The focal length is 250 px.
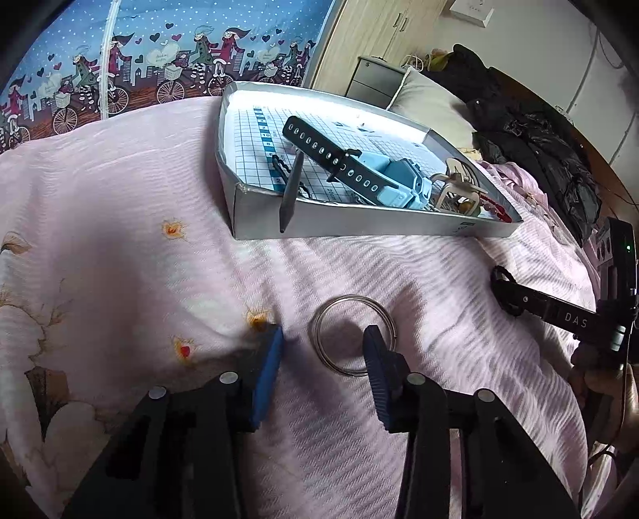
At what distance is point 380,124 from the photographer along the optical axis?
339 millimetres

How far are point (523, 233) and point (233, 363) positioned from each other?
43.1cm

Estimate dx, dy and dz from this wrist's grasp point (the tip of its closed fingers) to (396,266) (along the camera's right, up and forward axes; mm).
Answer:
(48, 37, 19)

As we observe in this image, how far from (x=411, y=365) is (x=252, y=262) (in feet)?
0.32

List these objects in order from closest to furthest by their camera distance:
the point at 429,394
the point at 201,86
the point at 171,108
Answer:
the point at 429,394 → the point at 171,108 → the point at 201,86

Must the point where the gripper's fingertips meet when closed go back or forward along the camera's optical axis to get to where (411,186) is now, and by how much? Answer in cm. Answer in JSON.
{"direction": "forward", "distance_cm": 2.2}

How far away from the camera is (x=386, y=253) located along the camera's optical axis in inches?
6.07

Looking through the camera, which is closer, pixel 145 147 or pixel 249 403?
pixel 249 403

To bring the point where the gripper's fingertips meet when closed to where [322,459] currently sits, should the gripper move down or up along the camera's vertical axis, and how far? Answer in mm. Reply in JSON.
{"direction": "down", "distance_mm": 40}

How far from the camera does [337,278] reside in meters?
0.14

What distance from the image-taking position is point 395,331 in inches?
5.01

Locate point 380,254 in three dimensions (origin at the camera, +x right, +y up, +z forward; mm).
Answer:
(38, 9, 152)

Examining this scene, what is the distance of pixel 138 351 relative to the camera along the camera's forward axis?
0.07 m

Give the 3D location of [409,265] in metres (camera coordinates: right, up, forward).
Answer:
(0.058, 0.002, 0.155)

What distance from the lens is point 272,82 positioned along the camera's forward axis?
721 millimetres

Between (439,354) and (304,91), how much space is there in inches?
13.35

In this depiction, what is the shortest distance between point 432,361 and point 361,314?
0.05m

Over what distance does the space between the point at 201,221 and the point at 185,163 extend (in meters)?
0.06

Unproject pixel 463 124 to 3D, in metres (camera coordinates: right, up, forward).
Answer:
(0.474, 0.481, 0.610)

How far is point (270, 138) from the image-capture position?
207mm

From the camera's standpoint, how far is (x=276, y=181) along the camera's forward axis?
0.17m

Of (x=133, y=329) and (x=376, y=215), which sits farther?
(x=376, y=215)

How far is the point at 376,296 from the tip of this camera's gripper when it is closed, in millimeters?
38

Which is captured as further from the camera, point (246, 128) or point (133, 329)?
point (246, 128)

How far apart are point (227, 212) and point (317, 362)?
93 mm

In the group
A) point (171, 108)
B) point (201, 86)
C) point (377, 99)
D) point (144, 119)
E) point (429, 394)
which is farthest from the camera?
point (377, 99)

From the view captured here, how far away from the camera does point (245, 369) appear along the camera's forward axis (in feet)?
0.26
